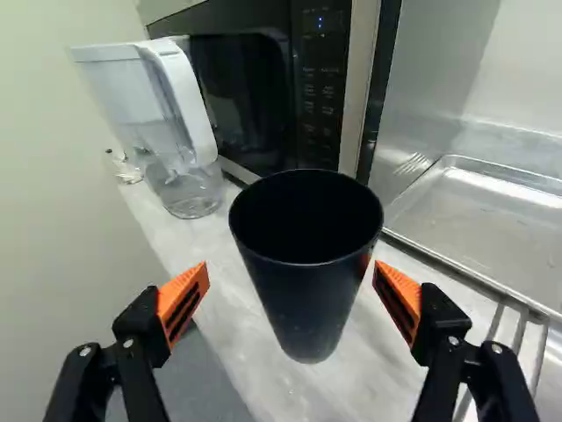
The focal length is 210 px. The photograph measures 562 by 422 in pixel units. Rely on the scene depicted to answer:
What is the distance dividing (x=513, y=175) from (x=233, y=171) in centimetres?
53.3

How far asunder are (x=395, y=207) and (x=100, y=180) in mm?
710

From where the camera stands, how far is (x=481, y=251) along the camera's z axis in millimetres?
265

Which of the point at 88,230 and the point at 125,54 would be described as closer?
the point at 125,54

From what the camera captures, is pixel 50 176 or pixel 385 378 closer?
pixel 385 378

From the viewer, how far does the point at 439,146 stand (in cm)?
38.7

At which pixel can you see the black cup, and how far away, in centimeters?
(306, 273), 9.3 centimeters

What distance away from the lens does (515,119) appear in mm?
378

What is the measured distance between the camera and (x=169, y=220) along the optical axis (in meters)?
0.38

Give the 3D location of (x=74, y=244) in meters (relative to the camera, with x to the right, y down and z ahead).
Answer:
(-0.621, 0.068, 0.590)

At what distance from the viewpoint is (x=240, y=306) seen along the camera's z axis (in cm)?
24.9

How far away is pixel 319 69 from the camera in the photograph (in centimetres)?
18.3

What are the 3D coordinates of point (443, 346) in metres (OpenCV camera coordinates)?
(0.074, 0.060, 0.099)

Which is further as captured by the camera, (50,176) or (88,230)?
(88,230)

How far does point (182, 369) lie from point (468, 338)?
983mm

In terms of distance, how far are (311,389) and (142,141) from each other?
1.146 feet

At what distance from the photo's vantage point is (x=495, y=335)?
196mm

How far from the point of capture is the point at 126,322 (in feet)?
0.34

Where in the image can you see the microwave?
[255, 88]
